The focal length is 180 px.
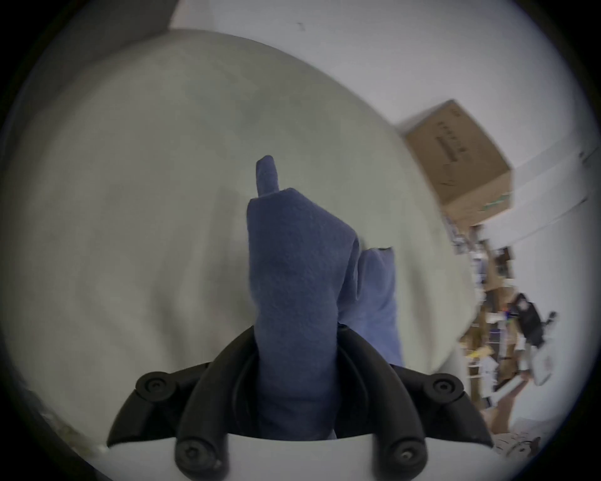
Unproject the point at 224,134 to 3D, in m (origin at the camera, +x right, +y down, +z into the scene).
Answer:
(-0.098, -0.137, 0.189)

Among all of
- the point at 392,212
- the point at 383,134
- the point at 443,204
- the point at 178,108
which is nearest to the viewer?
the point at 178,108

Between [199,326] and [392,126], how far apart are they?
1.308 m

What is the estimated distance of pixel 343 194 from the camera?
0.881 feet

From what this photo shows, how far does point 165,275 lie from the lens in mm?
114

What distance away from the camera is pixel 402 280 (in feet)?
0.887

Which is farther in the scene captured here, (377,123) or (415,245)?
(377,123)

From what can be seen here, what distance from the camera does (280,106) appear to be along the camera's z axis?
0.277 m

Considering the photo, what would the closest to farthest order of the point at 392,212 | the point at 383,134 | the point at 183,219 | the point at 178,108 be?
1. the point at 183,219
2. the point at 178,108
3. the point at 392,212
4. the point at 383,134

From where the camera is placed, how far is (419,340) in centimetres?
26.1

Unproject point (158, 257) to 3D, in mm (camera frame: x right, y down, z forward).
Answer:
(-116, 14, 115)

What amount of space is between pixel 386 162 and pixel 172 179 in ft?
1.708

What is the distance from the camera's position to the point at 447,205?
2.320 feet

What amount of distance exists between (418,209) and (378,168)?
0.667 feet

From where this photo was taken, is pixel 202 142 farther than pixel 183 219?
Yes

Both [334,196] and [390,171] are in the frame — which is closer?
[334,196]

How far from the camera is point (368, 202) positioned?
302 mm

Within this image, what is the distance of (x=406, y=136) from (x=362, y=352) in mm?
1372

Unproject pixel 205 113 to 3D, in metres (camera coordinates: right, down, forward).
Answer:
(-0.134, -0.179, 0.183)

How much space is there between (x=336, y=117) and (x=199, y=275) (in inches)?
18.88

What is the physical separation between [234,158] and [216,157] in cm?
2.1

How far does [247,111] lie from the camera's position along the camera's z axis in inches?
8.89

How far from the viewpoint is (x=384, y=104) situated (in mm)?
764
